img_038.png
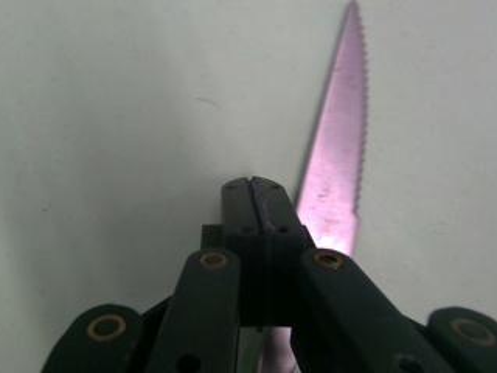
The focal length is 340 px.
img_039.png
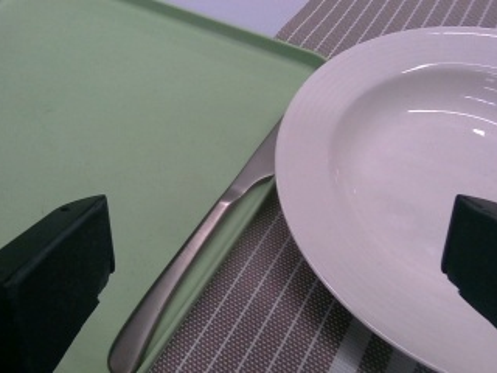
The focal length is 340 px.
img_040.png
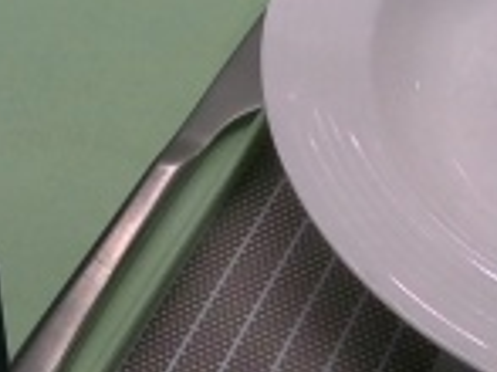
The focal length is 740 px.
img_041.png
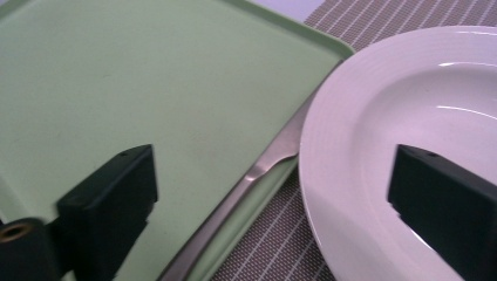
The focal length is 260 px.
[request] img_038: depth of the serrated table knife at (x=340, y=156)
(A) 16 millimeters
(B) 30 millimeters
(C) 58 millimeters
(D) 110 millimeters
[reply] D
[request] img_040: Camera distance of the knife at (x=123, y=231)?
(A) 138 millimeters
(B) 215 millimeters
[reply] B
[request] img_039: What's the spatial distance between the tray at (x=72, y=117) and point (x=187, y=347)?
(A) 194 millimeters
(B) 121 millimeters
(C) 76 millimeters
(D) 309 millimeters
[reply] A
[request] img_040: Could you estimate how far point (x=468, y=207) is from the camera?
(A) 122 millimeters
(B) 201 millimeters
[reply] B
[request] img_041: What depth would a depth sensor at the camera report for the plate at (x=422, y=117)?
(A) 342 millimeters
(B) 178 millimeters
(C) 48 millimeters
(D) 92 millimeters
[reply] B
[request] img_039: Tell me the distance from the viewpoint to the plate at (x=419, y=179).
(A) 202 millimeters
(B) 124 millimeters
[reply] A
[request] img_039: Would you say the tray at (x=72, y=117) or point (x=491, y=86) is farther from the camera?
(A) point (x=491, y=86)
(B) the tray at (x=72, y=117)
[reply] B
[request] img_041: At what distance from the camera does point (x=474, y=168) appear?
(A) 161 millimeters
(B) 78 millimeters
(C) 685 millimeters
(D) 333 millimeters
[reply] A
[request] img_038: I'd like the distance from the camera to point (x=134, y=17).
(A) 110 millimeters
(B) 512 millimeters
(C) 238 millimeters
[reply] A
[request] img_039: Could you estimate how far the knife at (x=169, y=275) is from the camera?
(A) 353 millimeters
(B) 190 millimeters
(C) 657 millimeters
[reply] B
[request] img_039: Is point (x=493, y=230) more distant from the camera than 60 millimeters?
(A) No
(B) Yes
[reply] B
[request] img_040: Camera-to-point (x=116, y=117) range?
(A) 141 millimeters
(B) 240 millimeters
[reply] B
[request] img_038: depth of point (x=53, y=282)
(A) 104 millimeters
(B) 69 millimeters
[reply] A
